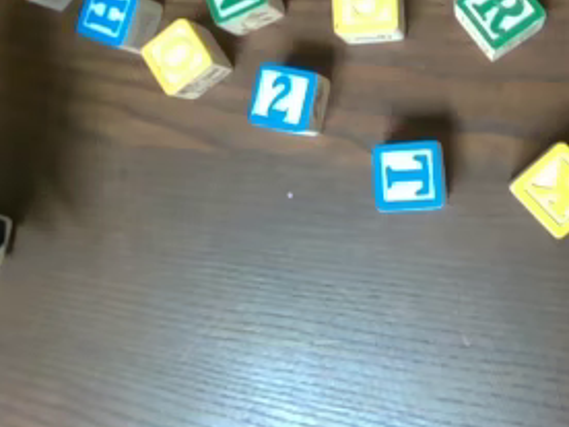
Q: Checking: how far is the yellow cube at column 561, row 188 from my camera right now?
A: 283 millimetres
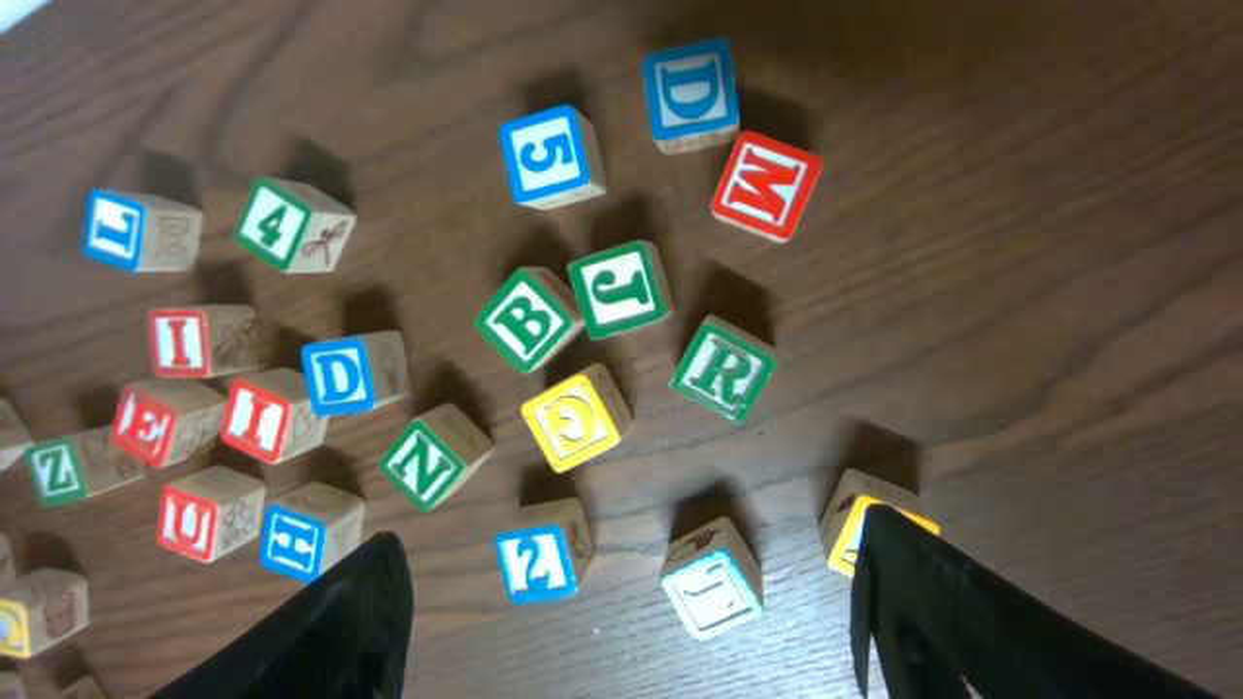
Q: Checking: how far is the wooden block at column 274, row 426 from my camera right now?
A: 267 millimetres
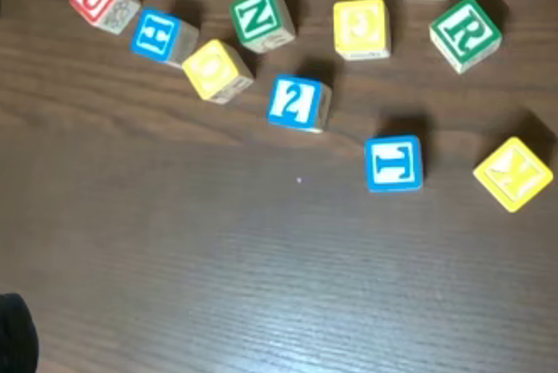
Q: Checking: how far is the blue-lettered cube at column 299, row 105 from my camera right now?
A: 332 millimetres
